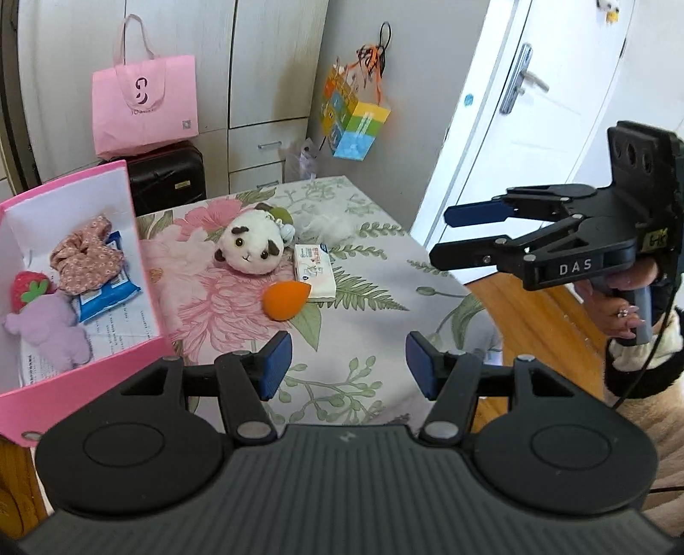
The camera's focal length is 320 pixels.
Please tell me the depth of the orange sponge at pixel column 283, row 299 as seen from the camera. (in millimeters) Looks like 331 mm.
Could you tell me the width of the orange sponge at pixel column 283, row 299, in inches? roughly 1.9 in
